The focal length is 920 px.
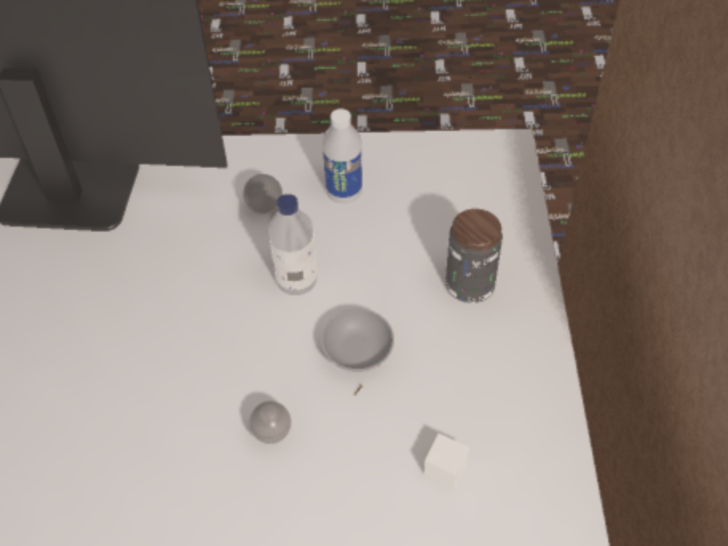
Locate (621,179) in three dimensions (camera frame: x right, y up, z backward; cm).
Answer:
(39.3, 14.4, -143.3)

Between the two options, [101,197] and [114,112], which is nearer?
[114,112]

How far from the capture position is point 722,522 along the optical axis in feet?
3.546

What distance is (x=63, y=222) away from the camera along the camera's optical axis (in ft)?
4.866

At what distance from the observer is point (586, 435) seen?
1.263 metres

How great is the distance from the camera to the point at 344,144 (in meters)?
1.410

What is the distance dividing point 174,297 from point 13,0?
0.494 metres

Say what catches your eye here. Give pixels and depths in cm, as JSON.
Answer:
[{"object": "ball", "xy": [262, 193], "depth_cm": 145.1}, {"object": "monitor", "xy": [32, 80], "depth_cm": 129.4}, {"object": "jar", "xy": [473, 256], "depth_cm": 129.3}, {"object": "bottle", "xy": [342, 160], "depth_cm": 142.8}]

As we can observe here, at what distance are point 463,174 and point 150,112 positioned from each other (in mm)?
529

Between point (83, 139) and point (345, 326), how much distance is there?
0.514 meters

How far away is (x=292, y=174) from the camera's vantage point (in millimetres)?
1552

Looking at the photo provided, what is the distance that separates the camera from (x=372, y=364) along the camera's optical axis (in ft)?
4.320

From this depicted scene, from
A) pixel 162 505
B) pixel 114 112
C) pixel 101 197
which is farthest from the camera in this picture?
pixel 101 197

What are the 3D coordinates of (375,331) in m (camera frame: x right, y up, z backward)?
(0.016, -0.084, -1.351)

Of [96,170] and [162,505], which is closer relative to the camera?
[162,505]

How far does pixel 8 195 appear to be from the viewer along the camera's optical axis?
59.89 inches

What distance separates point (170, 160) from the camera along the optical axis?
4.749 feet

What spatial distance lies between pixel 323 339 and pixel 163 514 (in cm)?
32.0
